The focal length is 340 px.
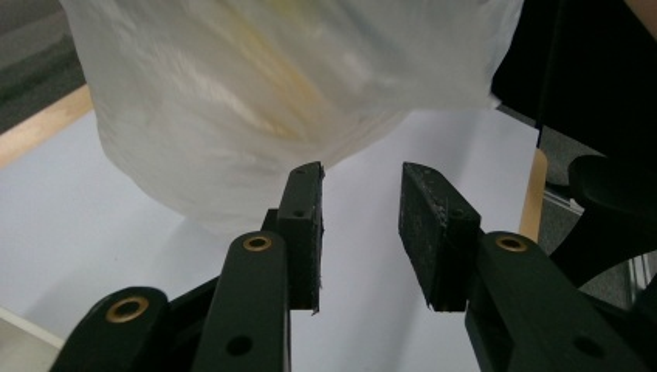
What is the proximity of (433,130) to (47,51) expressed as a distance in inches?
63.41

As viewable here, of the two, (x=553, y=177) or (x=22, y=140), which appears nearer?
(x=22, y=140)

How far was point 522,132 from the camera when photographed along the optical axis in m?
0.50

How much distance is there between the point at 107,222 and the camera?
1.047ft

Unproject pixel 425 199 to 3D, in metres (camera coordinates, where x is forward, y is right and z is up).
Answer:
(0.086, 0.025, -0.004)

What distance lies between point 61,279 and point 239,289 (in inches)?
12.42

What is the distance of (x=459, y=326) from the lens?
32.3 cm

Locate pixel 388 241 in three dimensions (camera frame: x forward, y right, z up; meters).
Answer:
(0.361, 0.066, -0.060)

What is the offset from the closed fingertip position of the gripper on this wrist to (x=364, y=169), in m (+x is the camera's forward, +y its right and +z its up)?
(0.296, 0.035, 0.025)

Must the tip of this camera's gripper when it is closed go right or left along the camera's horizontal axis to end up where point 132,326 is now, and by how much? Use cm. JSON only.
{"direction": "left", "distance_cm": 4.2}

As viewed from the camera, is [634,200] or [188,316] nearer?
[188,316]

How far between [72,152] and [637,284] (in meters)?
1.66

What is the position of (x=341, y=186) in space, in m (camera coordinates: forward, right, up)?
(0.389, 0.017, -0.002)

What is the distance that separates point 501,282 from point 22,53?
1.83 metres

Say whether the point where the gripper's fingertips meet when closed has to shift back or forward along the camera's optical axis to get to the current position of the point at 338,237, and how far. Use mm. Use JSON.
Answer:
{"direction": "forward", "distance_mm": 241}

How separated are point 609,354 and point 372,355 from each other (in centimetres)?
27.9

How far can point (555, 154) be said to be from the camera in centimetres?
151.8

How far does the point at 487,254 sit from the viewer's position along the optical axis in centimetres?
6.8

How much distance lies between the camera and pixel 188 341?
0.07 metres

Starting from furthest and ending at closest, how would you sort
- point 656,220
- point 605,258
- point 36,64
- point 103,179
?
1. point 36,64
2. point 605,258
3. point 656,220
4. point 103,179

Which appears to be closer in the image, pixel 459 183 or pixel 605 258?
pixel 459 183

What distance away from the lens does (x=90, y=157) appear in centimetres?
35.3

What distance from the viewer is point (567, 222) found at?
4.300ft

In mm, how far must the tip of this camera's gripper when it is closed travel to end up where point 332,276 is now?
232

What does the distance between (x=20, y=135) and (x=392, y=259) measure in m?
0.43

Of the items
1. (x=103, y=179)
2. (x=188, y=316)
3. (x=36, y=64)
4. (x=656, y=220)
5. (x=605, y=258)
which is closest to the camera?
(x=188, y=316)

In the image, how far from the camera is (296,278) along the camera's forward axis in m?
0.08
